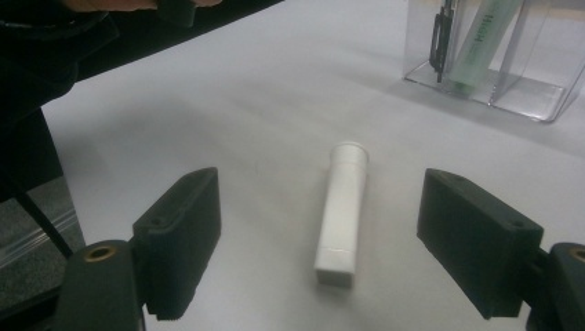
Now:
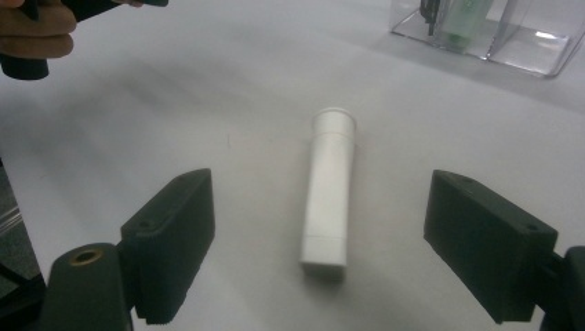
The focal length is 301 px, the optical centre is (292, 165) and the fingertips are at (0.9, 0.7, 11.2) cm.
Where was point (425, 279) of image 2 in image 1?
[426, 290]
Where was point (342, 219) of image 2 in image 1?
[353, 234]
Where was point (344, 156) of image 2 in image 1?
[357, 183]
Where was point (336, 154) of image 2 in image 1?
[350, 181]
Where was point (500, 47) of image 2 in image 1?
[501, 94]
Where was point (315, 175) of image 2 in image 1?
[330, 197]
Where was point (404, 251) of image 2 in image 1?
[408, 266]
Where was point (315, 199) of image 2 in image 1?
[329, 216]
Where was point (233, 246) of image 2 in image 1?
[255, 256]
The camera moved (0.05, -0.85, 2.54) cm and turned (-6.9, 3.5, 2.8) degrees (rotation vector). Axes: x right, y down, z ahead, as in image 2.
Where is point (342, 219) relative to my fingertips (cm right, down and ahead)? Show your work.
Match in image 1: (353, 234)
Lens distortion: small
Without the rotation = (353, 234) rotated by (6.9, -3.5, -2.8) degrees = (335, 194)
Disparity in y = 194 - 219 = -25 px
Pixels from centre = 194 - 165 = 29 px
Depth = (focal length * move down - pixels from centre * move ahead) / disparity = (301 * (-0.85) - 29 * 2.54) / (-25) = (-255.85 - 73.66) / (-25) = -329.51 / (-25) = 13.2 cm
Right of the camera = (x - centre x) * depth / focal length = (342 - 292) * 13.2 / 301 = 2.2 cm
Down from the camera = (y - centre y) * depth / focal length = (219 - 165) * 13.2 / 301 = 2.4 cm
Offset = (right, down, depth) - fingertips = (2.2, 2.4, 13.2) - (0.9, 0.7, 11.2) = (1.3, 1.7, 2.0) cm
Would the fingertips close on that exact spot? no
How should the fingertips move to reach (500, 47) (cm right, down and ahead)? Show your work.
Match in image 1: (501, 94)
Lens distortion: small
Without the rotation = (501, 94) rotated by (6.9, -3.5, -2.8) degrees = (477, 48)
Disparity in x = 477 - 500 = -23 px
Pixels from centre = 477 - 292 = 185 px
Depth = (focal length * move right - pixels from centre * move ahead) / disparity = (301 * 0.05 - 185 * 2.54) / (-23) = (15.05 - 469.9) / (-23) = -454.85 / (-23) = 19.8 cm
Right of the camera ≈ 13.8 cm
Down from the camera ≈ -7.9 cm
Offset = (right, down, depth) - fingertips = (13.8, -7.9, 19.8) - (0.9, 0.7, 11.2) = (12.9, -8.6, 8.6) cm
Would the fingertips close on that exact spot? no
